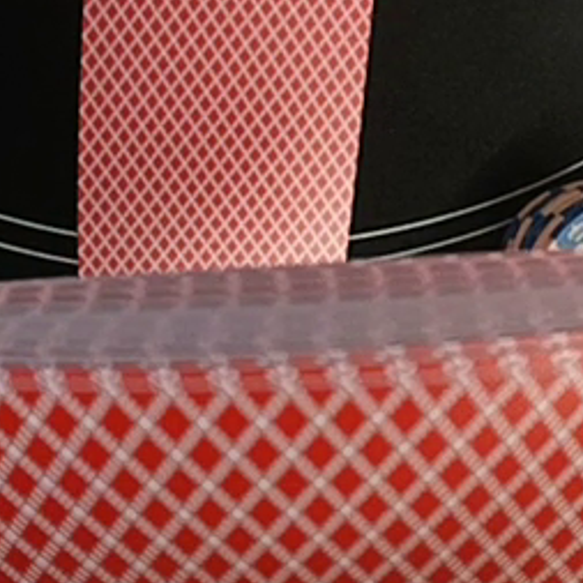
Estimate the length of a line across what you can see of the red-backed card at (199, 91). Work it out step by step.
Physical size ≈ 6.3 cm
Opposite edges: (82, 84), (363, 101)
Size in the image = √((363 − 82)² + (101 − 84)²) = 282 px
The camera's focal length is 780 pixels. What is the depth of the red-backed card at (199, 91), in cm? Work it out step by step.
Distance = focal length × physical size / size in the image = 780 × 6.3 / 282 = 17.4 cm
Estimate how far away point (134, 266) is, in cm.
17.8
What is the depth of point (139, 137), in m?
0.170
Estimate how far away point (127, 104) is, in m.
0.168
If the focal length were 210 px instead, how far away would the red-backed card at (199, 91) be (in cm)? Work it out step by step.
Distance = focal length × physical size / size in the image = 210 × 6.3 / 282 = 4.7 cm
